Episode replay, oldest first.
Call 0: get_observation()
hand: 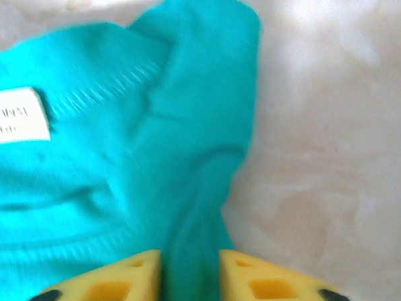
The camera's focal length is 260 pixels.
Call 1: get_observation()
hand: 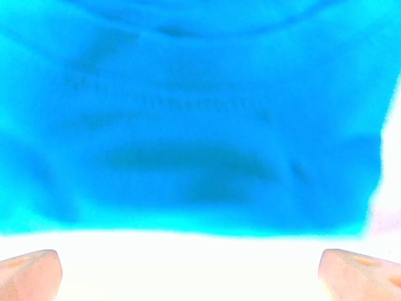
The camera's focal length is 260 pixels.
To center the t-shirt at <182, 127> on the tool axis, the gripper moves 0.00 metres left and 0.03 metres up.
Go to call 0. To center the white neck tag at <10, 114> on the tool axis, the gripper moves 0.09 metres left and 0.04 metres up.
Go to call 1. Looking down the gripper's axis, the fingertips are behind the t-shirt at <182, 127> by 0.06 metres.
